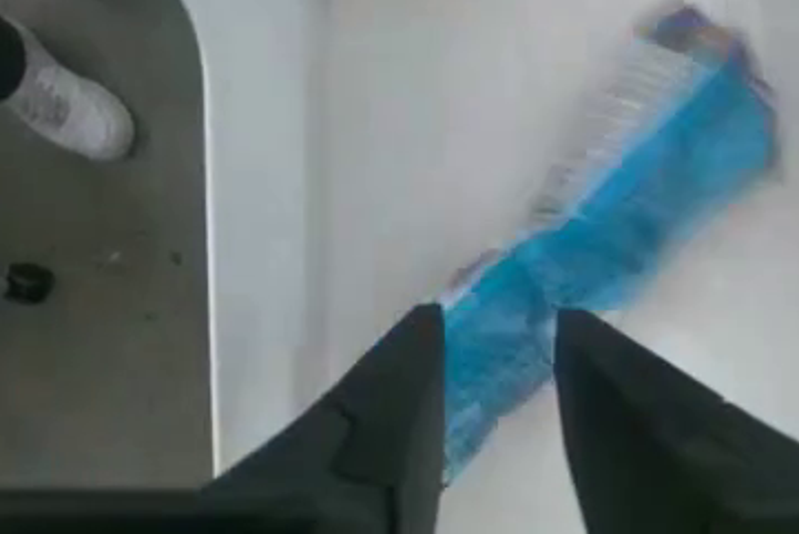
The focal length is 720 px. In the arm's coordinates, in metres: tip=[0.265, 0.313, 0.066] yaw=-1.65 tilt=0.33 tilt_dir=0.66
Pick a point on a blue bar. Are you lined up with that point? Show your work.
Blue bar: pixel (634, 191)
Spot straight below the gripper: (538, 275)
Error right in the picture ≈ 0.020 m
Error up in the picture ≈ 0.017 m
Picture right, in the arm's axes = (cos(yaw), sin(yaw)) = (cos(-1.65), sin(-1.65)) = (-0.079, -0.997)
Picture up, in the arm's axes = (-sin(yaw), cos(yaw)) = (0.997, -0.079)
Move = error right * picture right + error up * picture up = 0.020 * (-0.079, -0.997) + 0.017 * (0.997, -0.079) = (0.015, -0.021) m
Target = tip + move = (0.265, 0.313) + (0.015, -0.021) = (0.280, 0.292) m
Distance to move = sqrt(0.015^2 + (-0.021)^2) = 0.026 m
Lined up (within 0.02 m)? 0.026 >= 0.02, so no
